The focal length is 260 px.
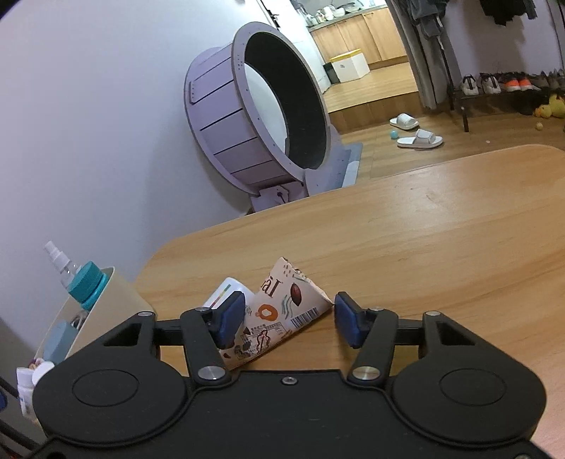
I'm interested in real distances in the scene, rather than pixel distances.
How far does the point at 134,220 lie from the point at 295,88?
3.769 ft

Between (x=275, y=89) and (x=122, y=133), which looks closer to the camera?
(x=122, y=133)

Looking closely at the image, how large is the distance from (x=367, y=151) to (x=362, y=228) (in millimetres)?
1393

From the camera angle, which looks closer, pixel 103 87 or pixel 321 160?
pixel 103 87

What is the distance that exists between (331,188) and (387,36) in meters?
2.420

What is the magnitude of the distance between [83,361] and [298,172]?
3.363 feet

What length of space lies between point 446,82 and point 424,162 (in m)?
0.660

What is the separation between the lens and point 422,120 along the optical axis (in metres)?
1.440

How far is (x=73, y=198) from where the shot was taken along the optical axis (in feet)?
2.022

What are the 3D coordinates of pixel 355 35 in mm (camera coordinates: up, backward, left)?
(2332, -2379, -774)

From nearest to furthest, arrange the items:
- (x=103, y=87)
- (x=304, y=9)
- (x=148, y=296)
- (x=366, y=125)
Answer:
1. (x=148, y=296)
2. (x=103, y=87)
3. (x=366, y=125)
4. (x=304, y=9)

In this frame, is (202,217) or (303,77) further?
(303,77)

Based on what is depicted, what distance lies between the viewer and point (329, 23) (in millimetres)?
2381

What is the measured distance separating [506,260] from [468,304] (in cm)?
4.2

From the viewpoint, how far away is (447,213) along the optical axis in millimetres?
178

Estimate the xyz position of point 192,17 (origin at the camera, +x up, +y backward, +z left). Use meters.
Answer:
(1.211, -1.027, 0.542)

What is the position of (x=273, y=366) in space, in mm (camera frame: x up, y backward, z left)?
(-80, -145, 10)

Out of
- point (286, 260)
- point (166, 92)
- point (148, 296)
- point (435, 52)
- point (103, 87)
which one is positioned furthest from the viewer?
point (435, 52)

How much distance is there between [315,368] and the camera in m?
0.140

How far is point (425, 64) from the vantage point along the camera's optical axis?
1.202 metres

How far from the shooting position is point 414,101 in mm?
1500

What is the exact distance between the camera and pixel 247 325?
0.462 ft

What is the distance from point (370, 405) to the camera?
4.3 centimetres
